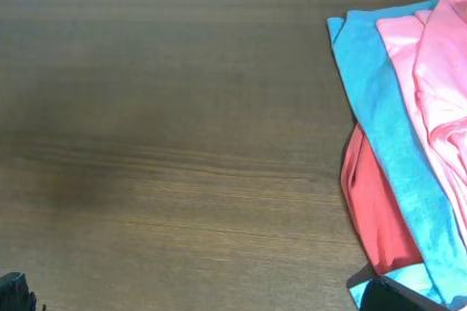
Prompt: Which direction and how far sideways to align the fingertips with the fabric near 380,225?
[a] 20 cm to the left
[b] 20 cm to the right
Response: b

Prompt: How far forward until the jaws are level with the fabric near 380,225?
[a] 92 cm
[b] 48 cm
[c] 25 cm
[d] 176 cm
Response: c

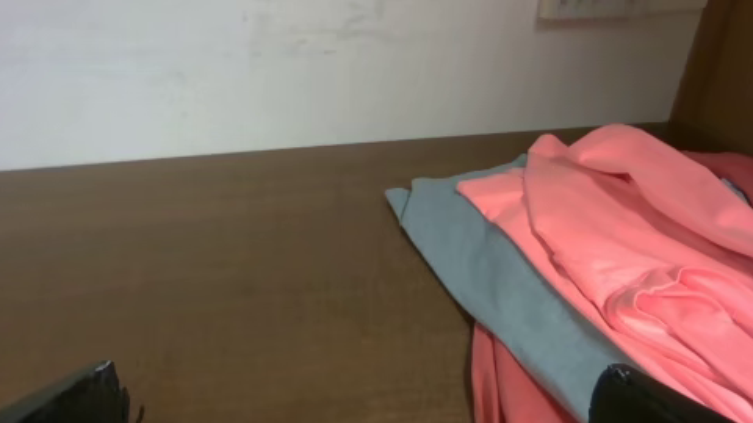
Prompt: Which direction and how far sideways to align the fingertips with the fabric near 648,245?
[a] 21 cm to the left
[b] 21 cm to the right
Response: b

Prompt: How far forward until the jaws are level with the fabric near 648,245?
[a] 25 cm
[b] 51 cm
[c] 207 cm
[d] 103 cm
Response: a

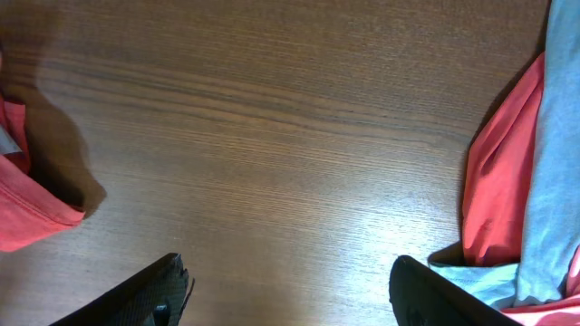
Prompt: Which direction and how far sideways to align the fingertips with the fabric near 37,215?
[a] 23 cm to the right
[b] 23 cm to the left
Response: b

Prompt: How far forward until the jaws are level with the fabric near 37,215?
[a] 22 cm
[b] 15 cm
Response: b

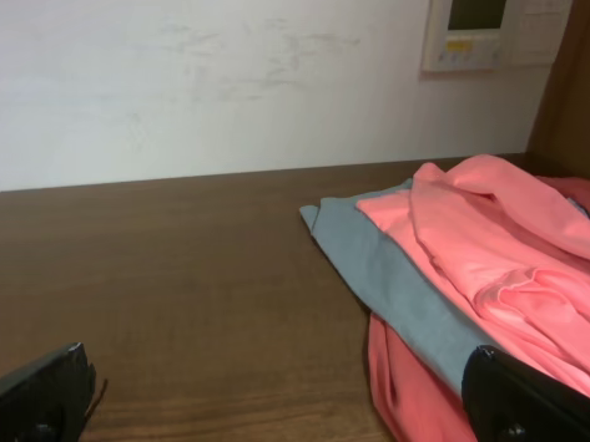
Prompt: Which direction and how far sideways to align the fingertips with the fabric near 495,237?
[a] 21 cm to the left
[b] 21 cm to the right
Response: b

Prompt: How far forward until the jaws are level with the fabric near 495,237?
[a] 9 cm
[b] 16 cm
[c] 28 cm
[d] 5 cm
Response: c

